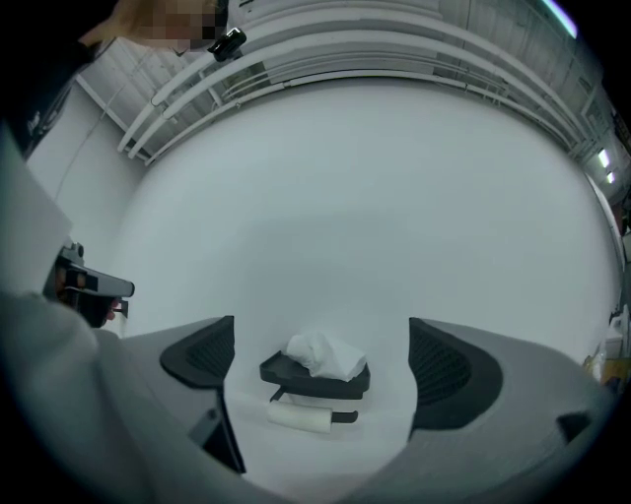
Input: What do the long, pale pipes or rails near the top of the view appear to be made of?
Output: Painted metal, apparently
Input: Which of the point at (355, 188) and the spot at (310, 380) is at the front, depth-wise?
Output: spot at (310, 380)
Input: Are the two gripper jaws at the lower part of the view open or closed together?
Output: The gripper jaws are open, with a gap between them.
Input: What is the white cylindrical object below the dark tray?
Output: A roller
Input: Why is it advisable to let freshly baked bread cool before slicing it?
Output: Cooling allows the crumb to set, so the bread slices cleanly without becoming gummy.
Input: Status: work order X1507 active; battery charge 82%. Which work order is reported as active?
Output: X1507
Input: Please determine how far apart the point at (373, 228) and the crumpled white tissue at (325, 354) are. (in centimeters)
Output: 27.2
